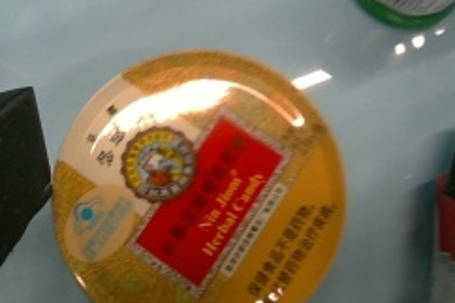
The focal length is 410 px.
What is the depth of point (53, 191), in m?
0.100
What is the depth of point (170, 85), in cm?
10.1
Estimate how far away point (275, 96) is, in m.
0.101
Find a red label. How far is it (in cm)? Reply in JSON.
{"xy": [188, 232], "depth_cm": 9.6}
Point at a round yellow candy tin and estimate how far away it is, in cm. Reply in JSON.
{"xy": [198, 179], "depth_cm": 9.7}
